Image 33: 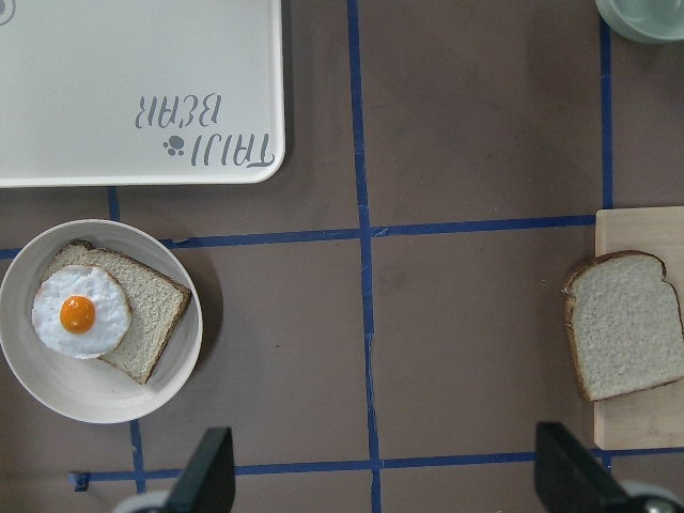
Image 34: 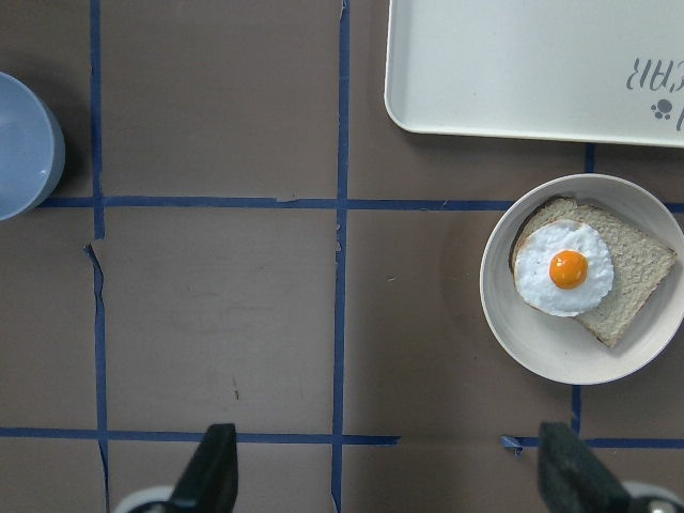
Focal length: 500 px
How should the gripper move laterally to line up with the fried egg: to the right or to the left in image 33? Left
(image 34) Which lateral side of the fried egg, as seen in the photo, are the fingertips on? Left
